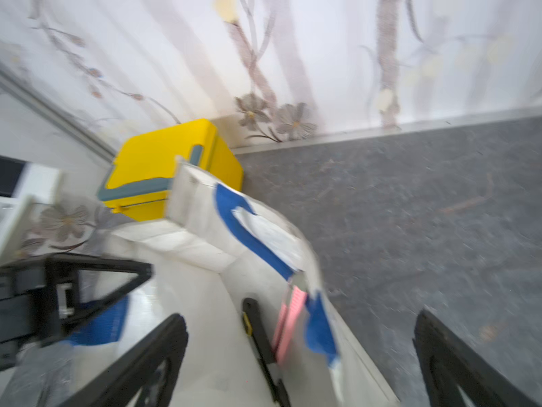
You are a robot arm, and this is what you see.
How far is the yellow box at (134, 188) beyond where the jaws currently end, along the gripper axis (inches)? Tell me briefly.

I'd say 12.1 inches.

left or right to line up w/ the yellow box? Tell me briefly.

I'd say left.

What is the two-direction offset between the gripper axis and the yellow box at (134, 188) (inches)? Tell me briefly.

You'd move 11.5 inches left and 3.2 inches down.

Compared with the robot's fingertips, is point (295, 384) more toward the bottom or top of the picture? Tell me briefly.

Point (295, 384) is closer to the bottom edge than the robot's fingertips.

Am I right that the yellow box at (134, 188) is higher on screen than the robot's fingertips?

Yes.

